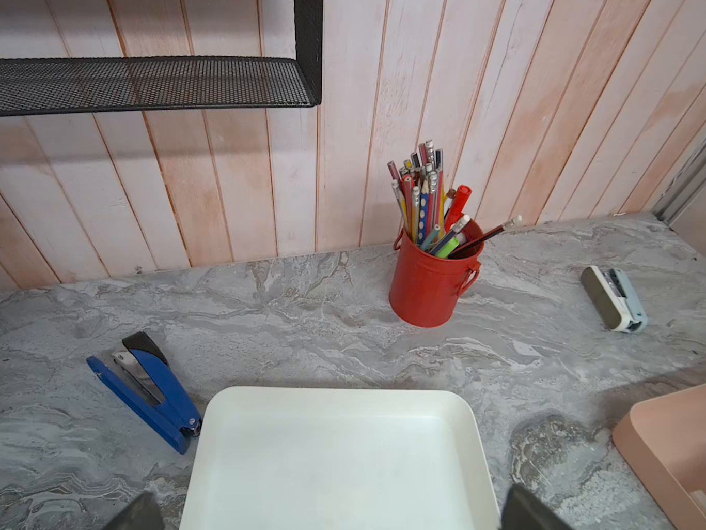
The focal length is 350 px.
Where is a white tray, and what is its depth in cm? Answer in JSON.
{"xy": [342, 497], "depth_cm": 32.7}
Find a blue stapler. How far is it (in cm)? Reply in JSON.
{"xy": [166, 410], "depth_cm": 35.2}
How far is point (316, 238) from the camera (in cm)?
55.5
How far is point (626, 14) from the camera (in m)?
0.431
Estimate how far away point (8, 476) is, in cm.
33.3
